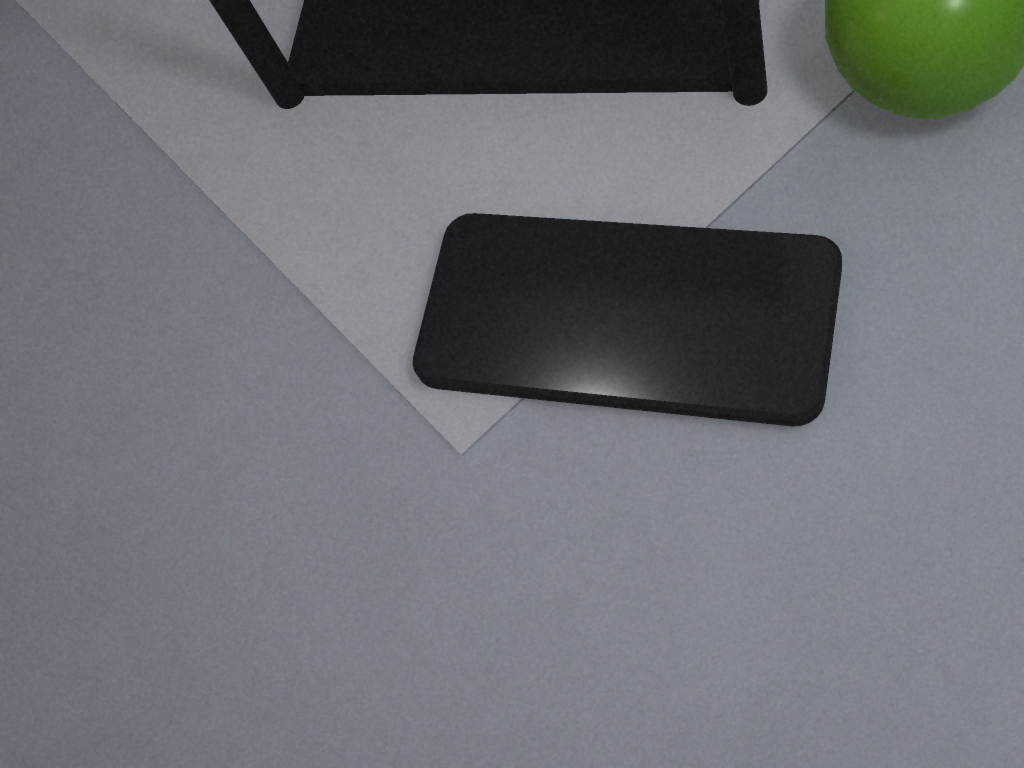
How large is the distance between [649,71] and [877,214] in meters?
0.110

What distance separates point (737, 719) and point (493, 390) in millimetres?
149

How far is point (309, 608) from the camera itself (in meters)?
0.495

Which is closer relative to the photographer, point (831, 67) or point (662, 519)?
point (662, 519)

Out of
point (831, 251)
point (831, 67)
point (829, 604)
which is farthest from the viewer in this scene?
point (831, 67)

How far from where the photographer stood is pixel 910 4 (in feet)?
1.512

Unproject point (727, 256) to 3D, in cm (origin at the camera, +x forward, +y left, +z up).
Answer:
(50.3, -8.1, 4.8)

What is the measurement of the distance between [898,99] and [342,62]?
238 millimetres

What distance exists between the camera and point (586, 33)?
0.560 meters

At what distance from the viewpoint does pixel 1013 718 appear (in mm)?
425

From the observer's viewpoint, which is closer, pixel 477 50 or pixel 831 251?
pixel 831 251

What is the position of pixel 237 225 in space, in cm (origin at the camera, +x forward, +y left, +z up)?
(57.2, 11.7, 6.8)

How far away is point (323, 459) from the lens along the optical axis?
1.704ft

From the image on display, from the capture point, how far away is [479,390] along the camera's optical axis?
0.508 meters

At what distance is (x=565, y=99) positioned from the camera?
1.836 feet

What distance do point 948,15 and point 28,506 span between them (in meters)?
0.396

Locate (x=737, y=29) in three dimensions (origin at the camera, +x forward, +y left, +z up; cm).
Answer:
(49.5, -8.3, 13.1)

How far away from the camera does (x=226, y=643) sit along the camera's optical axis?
0.497 metres

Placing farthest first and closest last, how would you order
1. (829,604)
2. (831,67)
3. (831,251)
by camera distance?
(831,67) → (831,251) → (829,604)

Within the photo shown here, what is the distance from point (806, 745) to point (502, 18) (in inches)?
12.69

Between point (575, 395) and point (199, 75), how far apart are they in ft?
0.819

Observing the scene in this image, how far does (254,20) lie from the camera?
1.786 ft
